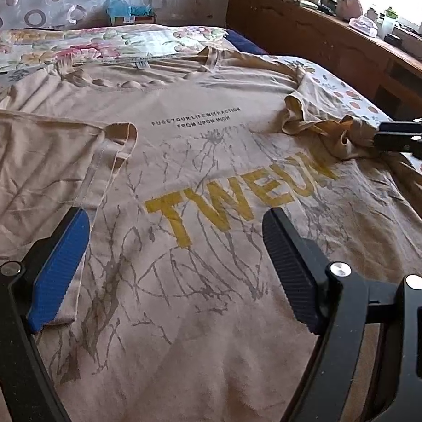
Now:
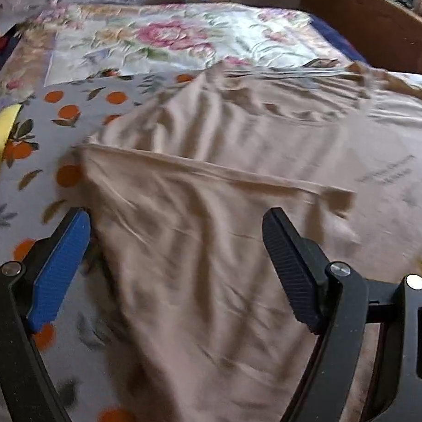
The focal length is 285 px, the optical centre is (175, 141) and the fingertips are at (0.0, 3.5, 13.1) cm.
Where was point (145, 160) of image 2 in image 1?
out of view
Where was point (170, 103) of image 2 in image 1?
[18, 82]
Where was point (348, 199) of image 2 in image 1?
[126, 130]
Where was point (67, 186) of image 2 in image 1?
out of view
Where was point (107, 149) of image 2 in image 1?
out of view
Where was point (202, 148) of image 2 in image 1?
[28, 107]
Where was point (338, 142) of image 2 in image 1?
[147, 100]
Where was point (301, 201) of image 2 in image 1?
[86, 133]
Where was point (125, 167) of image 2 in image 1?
out of view
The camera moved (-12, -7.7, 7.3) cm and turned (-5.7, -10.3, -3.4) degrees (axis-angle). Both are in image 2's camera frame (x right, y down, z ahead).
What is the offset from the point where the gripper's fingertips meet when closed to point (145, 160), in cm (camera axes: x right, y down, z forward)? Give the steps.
Match in image 1: out of view, so can't triangulate
Estimated depth ≈ 19.8 cm
Right of the camera = (x - centre x) × depth / focal length = (145 - 175) × 19.8 / 285 = -2.1 cm
Down from the camera = (y - centre y) × depth / focal length = (160 - 141) × 19.8 / 285 = 1.3 cm
From the fingertips = (right, down, depth) - fingertips = (-2.1, 1.3, 19.8) - (0.0, 3.5, 13.1) = (-2.1, -2.2, 6.7) cm
Between the fingers? no
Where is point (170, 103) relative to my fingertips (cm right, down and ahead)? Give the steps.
Match in image 1: (18, 82)
Lens distortion: too large to triangulate
Estimated depth ≈ 24.5 cm
Right of the camera = (x - centre x) × depth / focal length = (170 - 175) × 24.5 / 285 = -0.4 cm
Down from the camera = (y - centre y) × depth / focal length = (103 - 141) × 24.5 / 285 = -3.3 cm
From the fingertips = (right, down, depth) - fingertips = (-0.4, -3.3, 24.5) - (0.0, 3.5, 13.1) = (-0.4, -6.8, 11.4) cm
Between the fingers? no
